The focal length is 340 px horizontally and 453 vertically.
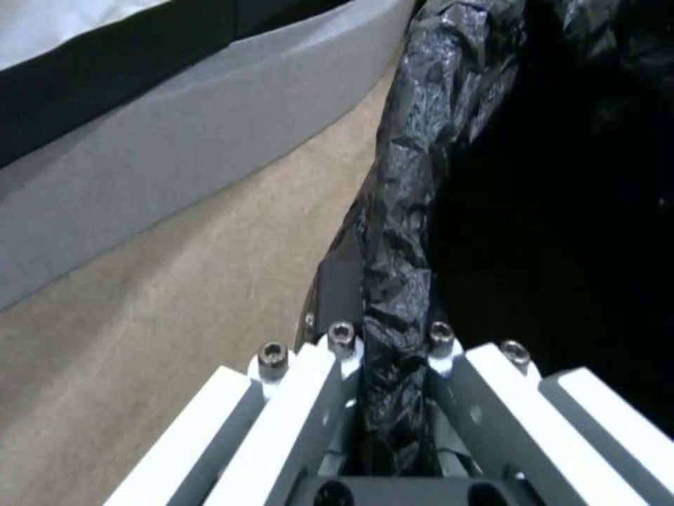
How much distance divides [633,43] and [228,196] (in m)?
0.560

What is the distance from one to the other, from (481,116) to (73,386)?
498mm

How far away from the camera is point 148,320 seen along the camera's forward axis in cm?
47.6

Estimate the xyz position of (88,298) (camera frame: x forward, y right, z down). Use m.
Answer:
(0.469, -0.343, 0.047)

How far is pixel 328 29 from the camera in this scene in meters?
0.622

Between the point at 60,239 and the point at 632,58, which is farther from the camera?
the point at 60,239

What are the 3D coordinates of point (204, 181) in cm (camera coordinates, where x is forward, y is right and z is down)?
(57.0, -22.0, -8.9)

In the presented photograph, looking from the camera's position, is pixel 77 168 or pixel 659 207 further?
pixel 77 168

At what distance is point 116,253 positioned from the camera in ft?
1.672

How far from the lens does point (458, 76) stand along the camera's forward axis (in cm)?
12.9

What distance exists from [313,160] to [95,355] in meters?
0.449

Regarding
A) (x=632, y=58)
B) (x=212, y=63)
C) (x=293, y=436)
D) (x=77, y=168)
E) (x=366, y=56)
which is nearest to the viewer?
(x=293, y=436)

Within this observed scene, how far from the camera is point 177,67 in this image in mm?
439

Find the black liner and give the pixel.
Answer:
(401, 268)

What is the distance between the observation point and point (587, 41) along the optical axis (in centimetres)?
16.8

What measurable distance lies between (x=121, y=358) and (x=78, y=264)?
12.9 centimetres

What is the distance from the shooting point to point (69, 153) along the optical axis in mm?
384

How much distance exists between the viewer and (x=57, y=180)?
39.0cm
